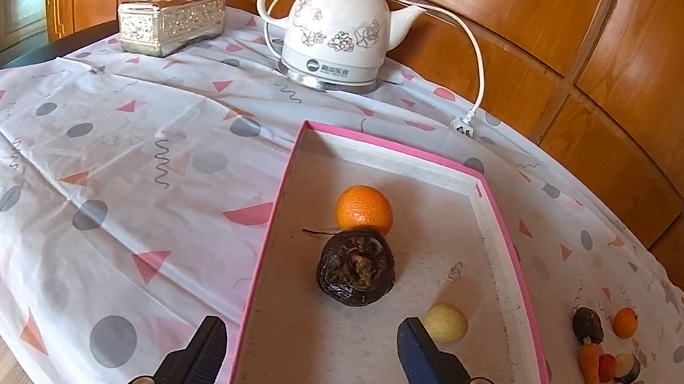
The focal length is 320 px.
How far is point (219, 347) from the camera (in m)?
0.099
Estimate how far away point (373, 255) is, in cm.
17.9
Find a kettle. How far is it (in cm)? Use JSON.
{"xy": [340, 27], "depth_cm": 32.8}
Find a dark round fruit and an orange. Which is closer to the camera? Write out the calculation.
Dark round fruit: at (354, 272), depth ≈ 17.4 cm
Orange: at (360, 206), depth ≈ 19.7 cm
Compare the depths: 17.4 < 19.7
Closer: dark round fruit
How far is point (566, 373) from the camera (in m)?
0.186
